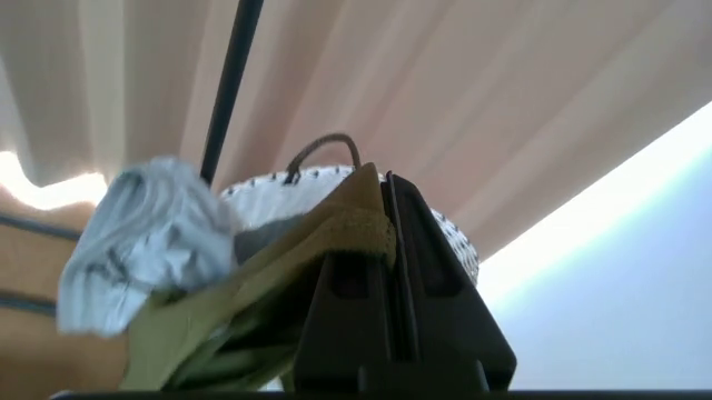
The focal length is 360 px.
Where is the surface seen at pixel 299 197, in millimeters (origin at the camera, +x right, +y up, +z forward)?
(-90, 6, 598)

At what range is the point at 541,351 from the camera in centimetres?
79.4

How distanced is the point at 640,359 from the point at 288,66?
809 millimetres

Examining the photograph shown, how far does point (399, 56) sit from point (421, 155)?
0.772ft

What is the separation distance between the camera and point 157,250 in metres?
0.37

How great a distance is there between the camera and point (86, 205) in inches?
30.54

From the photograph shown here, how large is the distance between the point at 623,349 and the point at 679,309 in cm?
11.7

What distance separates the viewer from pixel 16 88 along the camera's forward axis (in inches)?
24.67

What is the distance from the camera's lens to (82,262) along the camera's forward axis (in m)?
0.34

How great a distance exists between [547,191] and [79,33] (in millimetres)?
935

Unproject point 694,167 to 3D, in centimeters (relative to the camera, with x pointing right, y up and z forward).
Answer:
(62.1, 6.2, 64.7)

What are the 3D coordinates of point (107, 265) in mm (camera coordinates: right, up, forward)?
(-242, -63, 350)

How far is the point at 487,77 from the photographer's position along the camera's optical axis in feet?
2.17

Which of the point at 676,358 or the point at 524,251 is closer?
the point at 676,358

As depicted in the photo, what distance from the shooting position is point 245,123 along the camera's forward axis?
721mm

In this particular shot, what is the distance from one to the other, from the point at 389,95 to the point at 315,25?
0.647 ft

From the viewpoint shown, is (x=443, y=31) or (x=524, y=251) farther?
(x=524, y=251)

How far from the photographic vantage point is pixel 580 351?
722mm

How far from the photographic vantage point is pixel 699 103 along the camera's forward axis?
64.3 centimetres

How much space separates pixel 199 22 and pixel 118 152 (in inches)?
14.94
